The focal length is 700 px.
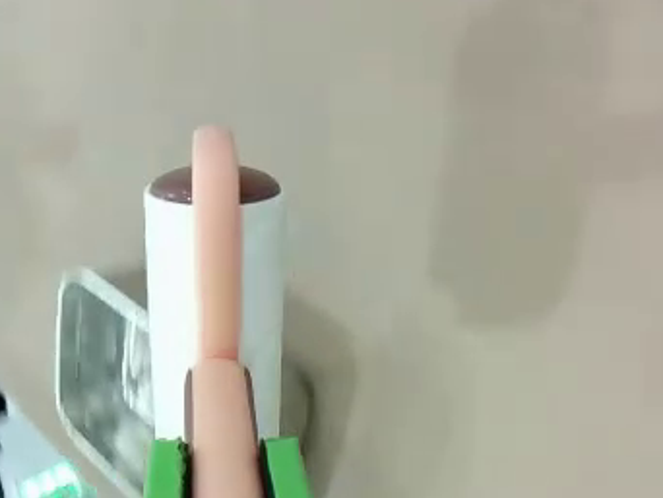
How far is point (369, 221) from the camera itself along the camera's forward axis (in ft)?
1.106

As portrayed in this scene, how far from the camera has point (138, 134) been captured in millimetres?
437

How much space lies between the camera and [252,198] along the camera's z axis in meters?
0.188

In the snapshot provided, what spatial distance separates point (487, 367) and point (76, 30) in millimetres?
360

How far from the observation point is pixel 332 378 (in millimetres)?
366

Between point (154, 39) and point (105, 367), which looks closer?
point (154, 39)

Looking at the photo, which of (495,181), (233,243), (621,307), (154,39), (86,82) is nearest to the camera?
(233,243)

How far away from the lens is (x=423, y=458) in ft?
1.099

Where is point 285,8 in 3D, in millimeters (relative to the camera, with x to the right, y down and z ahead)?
(-21, -124, 348)

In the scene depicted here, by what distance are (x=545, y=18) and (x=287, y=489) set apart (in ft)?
0.713

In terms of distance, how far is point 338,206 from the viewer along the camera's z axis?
1.141ft

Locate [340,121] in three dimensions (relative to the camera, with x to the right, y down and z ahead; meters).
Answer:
(0.005, -0.062, 0.338)

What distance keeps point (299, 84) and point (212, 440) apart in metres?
0.239

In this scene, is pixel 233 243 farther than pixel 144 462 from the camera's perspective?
No

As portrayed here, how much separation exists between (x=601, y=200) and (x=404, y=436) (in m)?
0.153

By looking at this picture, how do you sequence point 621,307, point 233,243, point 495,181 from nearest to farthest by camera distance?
point 233,243
point 621,307
point 495,181

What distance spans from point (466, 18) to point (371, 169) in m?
0.085

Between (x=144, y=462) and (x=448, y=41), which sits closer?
(x=448, y=41)

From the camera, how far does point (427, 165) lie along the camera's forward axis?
1.027 ft

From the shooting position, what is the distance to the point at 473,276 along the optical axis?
30.7cm

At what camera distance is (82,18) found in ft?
1.497

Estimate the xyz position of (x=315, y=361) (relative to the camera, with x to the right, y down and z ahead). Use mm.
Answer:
(-8, 60, 372)

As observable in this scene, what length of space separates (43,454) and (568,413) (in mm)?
741
